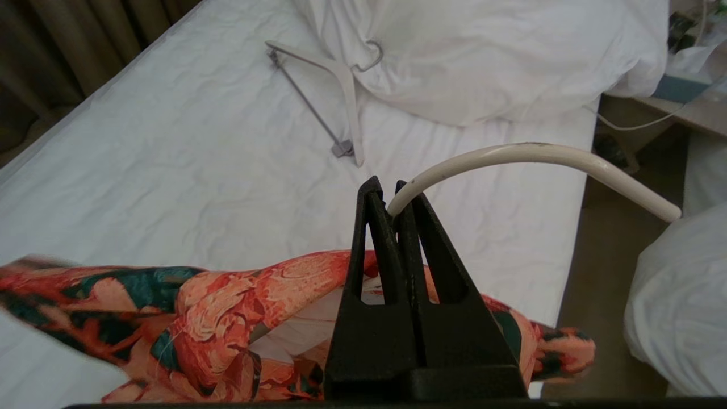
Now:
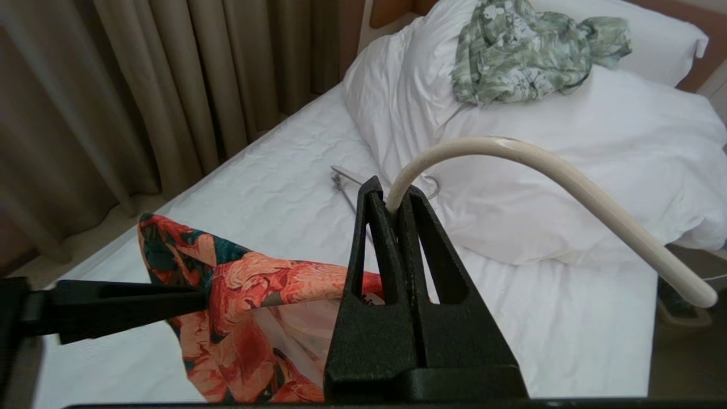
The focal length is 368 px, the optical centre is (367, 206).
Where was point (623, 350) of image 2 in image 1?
[560, 192]
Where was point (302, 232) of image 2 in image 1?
[243, 114]
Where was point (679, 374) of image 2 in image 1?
[610, 220]
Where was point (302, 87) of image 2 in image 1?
out of view
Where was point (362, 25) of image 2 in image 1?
out of view
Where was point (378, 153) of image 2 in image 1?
[315, 22]
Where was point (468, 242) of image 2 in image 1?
[415, 107]
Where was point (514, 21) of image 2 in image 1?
out of view
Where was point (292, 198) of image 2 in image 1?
[227, 80]
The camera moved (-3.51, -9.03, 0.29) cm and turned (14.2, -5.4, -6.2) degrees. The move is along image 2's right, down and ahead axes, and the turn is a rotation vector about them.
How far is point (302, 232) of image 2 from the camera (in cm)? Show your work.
Match in image 1: (243, 114)
Lens distortion: small
With the camera's turn undone = (243, 114) rotated by (-14.2, 5.4, 6.2) degrees = (289, 198)
Shift in y = 198 - 232 = -34 px
Pixels from centre = 198 - 206 = -8 px
Depth = (focal length * move down - pixels from centre * move ahead) / shift = (368 * (-9.03) - (-8) * 0.29) / (-34) = (-3323.04 - (-2.32)) / (-34) = -3320.72 / (-34) = 97.7 cm
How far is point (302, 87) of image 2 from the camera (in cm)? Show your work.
Match in image 1: out of view, so can't triangulate
Depth by eye: about 190.4 cm
